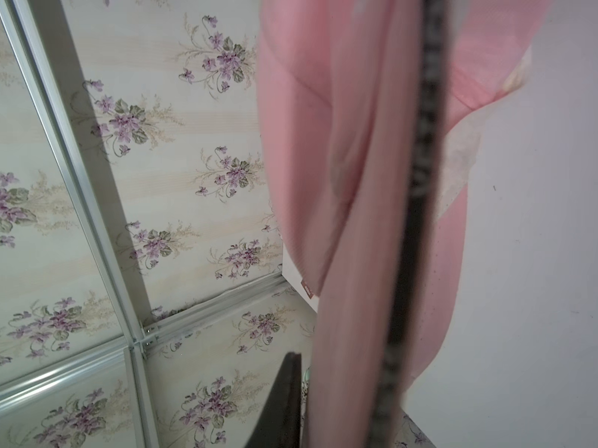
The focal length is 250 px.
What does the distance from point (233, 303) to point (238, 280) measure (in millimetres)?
61

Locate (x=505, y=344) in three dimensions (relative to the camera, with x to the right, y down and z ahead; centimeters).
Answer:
(24.8, 13.5, 28.8)

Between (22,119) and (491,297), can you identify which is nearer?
(491,297)

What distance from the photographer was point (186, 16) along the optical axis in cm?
42.8

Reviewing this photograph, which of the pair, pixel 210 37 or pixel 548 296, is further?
pixel 210 37

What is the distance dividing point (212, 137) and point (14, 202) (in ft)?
1.039

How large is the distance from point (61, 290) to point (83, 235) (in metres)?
0.110

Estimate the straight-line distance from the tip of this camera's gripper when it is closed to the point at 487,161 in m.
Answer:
0.282

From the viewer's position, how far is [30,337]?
0.497m

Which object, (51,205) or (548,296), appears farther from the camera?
(51,205)

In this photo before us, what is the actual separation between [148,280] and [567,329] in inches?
27.57

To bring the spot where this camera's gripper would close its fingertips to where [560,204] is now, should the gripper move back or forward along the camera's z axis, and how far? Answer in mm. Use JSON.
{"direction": "forward", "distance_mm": 125}

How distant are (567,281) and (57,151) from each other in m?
0.634

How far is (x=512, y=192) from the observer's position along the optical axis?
248mm

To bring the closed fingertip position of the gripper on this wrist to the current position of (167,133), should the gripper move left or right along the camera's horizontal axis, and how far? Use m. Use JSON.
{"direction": "left", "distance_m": 0.251}

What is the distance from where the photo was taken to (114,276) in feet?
1.618

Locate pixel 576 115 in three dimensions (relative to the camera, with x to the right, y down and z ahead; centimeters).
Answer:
(23.7, -8.7, 19.9)

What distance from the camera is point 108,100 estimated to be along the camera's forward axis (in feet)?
1.396

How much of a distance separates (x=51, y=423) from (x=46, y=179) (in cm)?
40.7

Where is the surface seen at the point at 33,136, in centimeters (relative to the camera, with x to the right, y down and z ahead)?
(-39.2, -12.3, 39.6)

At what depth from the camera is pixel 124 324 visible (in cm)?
54.3

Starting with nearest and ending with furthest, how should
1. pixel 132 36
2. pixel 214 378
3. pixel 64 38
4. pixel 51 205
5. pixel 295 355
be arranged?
pixel 295 355
pixel 64 38
pixel 132 36
pixel 51 205
pixel 214 378

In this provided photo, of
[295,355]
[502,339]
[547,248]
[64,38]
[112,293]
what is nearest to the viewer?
[295,355]

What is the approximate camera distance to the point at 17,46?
32.0 cm

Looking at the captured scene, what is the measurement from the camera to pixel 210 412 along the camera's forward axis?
50.5 cm

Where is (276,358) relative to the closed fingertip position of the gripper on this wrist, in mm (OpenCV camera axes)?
(-58, 246, 503)

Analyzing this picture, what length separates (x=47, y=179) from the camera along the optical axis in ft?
1.395
